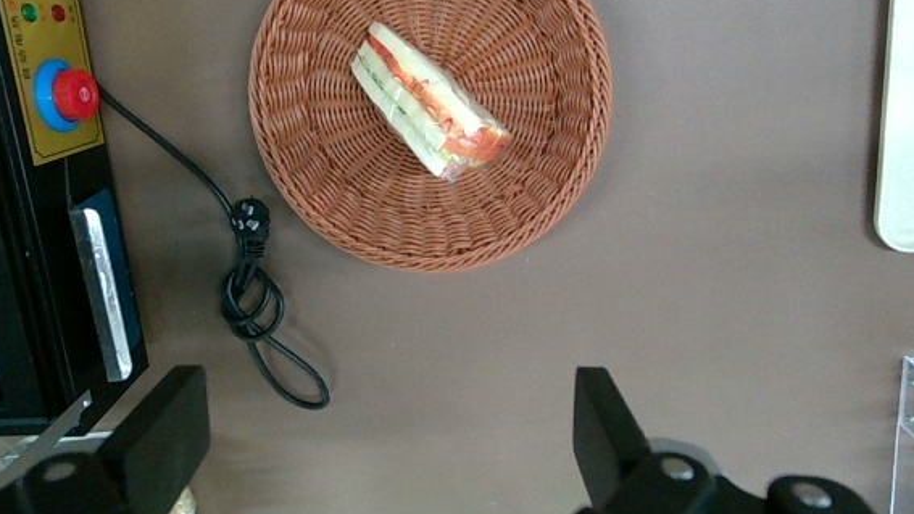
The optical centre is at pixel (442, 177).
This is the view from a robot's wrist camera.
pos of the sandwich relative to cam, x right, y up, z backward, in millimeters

(-11, 55, -458)

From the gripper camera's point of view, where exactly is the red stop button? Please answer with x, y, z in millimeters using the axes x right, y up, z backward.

(-292, 65, -495)

